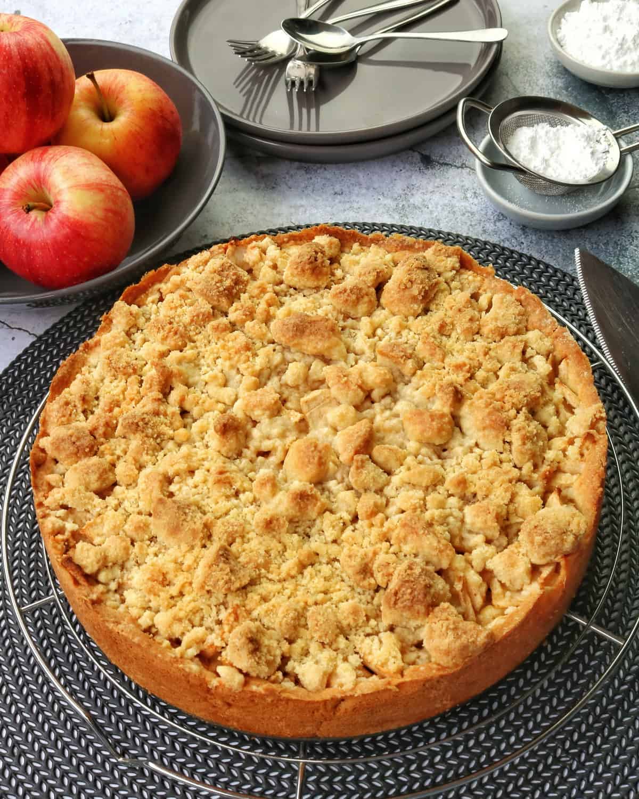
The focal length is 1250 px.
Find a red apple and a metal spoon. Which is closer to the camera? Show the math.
Red apple: pixel (125, 127), depth ~ 67.9 cm
Metal spoon: pixel (347, 42), depth ~ 76.2 cm
Comparison: 67.9 < 76.2
Closer: red apple
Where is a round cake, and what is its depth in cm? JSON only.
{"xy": [322, 481], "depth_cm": 56.7}
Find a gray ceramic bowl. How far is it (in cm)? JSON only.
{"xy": [550, 206], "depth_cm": 71.8}
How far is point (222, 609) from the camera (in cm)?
53.4
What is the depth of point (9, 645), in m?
0.586
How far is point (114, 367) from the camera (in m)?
0.592
